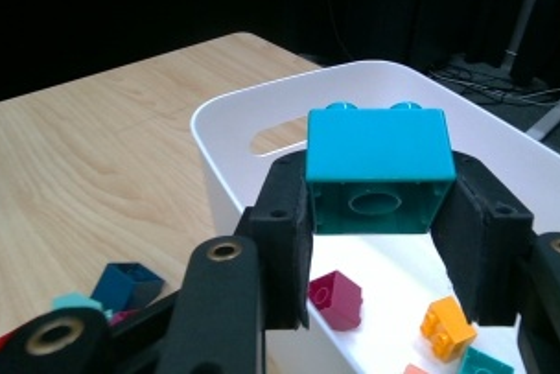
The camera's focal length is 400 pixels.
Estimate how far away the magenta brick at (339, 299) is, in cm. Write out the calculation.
Physical size ≈ 4.1 cm
Edges: (322, 277), (358, 324)
Size in the image = √((358 − 322)² + (324 − 277)²) = 59 px
Distance from the camera = focal length × physical size ÷ size in the image = 400 × 4.1 ÷ 59 = 27.8 cm
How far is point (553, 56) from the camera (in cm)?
200.3
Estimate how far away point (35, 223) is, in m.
0.354
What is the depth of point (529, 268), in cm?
7.1
